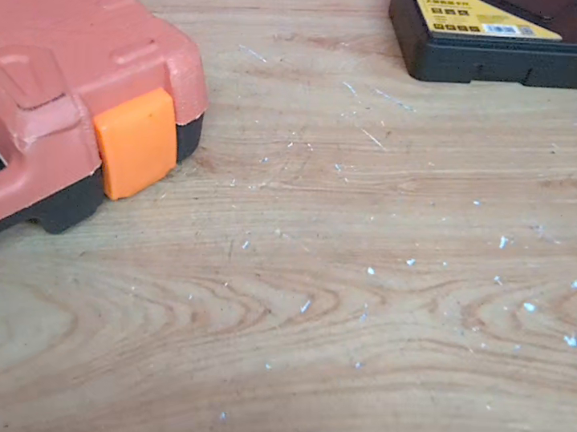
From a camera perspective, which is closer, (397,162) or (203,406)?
(203,406)

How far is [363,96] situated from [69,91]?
0.170m

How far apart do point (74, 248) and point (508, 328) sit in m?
0.172

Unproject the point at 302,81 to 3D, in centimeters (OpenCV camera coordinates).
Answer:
(0.8, -7.5, 31.2)

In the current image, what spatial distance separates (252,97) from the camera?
0.296 m

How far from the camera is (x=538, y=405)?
19.6 centimetres

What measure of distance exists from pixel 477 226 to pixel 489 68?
0.114 metres

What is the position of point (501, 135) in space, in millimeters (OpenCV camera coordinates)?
(113, -41, 295)

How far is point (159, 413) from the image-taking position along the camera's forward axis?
17.8 centimetres

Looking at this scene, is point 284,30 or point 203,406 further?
point 284,30

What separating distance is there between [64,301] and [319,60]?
8.00 inches

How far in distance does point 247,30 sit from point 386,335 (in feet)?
0.703

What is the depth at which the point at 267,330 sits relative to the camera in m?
0.202

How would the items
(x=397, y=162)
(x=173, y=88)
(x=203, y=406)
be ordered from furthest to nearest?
(x=397, y=162) > (x=173, y=88) > (x=203, y=406)

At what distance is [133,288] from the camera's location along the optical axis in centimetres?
20.6

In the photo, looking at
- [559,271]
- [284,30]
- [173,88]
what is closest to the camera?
[173,88]

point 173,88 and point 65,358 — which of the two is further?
point 173,88

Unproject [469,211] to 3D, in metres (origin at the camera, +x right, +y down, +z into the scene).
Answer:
(0.083, -0.003, 0.256)

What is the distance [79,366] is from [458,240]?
16.2 centimetres

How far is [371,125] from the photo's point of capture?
0.291 m

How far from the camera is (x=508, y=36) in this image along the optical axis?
315 mm

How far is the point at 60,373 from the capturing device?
182mm

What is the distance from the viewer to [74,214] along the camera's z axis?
0.703ft
